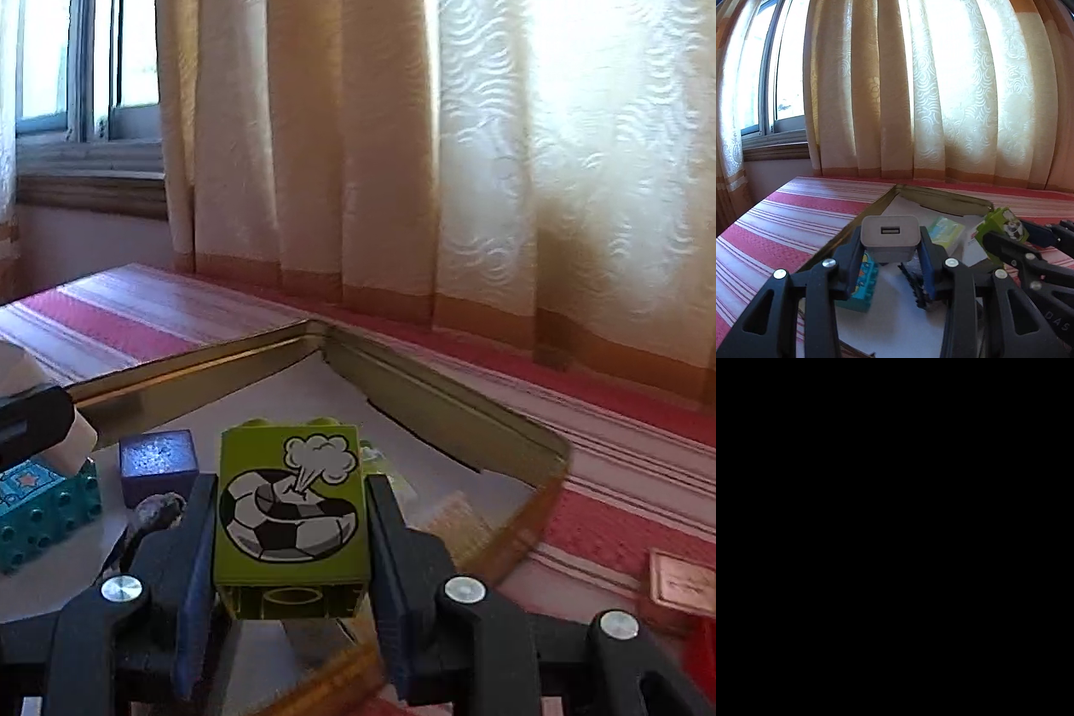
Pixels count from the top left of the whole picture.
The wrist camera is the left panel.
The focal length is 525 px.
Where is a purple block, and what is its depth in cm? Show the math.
Pixel: (157, 463)
Edge pixels: (120, 474), (197, 463)
Span in pixels = sqrt((197 - 120)^2 + (474 - 463)^2) = 78 px
Real span ≈ 3.8 cm
Distance from the camera = focal length * real span / span in pixels = 525 * 3.8 / 78 = 25.6 cm
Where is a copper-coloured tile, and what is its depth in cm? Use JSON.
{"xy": [702, 590], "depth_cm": 16.7}
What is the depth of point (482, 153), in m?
0.359
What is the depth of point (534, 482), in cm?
23.9
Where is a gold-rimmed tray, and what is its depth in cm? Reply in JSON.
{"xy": [451, 403], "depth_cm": 28.1}
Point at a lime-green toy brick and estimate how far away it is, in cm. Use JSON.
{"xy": [292, 516], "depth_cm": 10.2}
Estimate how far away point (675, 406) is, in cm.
35.0
